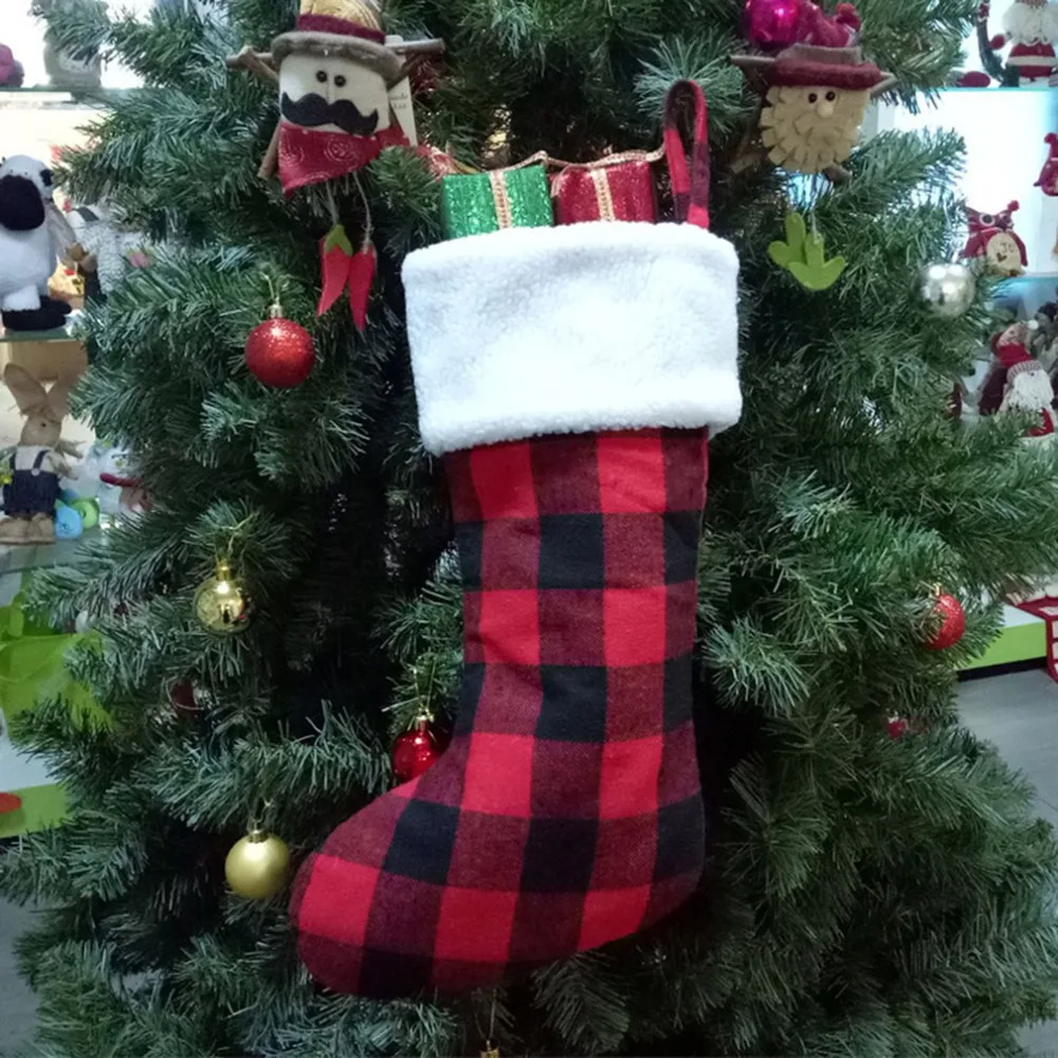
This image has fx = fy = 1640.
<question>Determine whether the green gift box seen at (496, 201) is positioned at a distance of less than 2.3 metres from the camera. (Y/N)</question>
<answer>Y</answer>
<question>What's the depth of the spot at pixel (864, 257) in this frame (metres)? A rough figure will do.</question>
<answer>about 1.01 metres</answer>
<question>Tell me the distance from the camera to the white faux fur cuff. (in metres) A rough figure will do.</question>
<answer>about 0.91 metres</answer>
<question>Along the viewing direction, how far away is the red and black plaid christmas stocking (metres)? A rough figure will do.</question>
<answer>about 0.92 metres</answer>
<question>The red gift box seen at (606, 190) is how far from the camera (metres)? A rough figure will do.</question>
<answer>about 0.94 metres</answer>
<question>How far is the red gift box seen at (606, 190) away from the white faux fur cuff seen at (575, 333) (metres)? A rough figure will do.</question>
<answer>about 0.09 metres</answer>
